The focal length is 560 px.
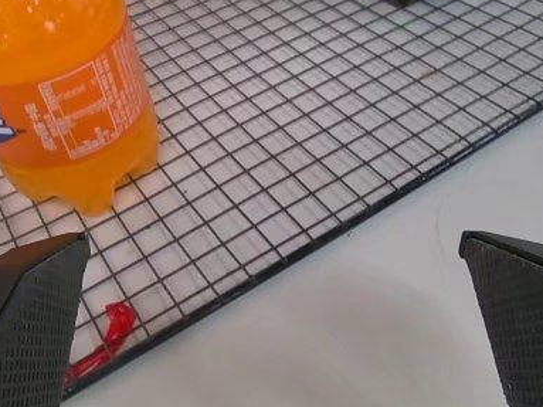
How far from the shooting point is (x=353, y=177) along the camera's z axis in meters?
0.209

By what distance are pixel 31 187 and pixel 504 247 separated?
163 mm

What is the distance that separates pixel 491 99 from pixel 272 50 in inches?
3.89

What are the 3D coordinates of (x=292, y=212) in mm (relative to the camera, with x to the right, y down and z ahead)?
(7, 3, 200)

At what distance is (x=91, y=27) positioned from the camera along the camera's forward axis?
15.9cm

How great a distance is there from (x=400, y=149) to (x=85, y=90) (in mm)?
117

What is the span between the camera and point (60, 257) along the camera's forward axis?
9.0cm

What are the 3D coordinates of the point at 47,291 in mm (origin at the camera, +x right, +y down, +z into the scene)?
(-34, 14, 84)

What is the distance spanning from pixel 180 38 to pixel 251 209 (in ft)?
0.394

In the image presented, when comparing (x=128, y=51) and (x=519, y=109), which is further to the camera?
(x=519, y=109)

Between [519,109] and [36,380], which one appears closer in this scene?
[36,380]

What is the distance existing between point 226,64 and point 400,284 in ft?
0.451

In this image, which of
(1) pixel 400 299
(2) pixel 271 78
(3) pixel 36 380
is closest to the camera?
(3) pixel 36 380

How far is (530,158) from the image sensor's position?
0.209 metres

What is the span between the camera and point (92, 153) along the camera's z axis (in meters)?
0.184

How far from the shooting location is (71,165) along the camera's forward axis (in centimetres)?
18.5

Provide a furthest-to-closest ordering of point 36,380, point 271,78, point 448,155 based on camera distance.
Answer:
point 271,78
point 448,155
point 36,380

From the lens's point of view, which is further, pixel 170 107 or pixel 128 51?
pixel 170 107

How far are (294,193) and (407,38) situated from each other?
108 mm

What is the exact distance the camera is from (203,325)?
171mm

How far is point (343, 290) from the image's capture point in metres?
0.176

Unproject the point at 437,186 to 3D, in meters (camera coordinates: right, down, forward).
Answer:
(0.058, -0.006, 0.203)

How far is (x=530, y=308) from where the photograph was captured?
0.283ft
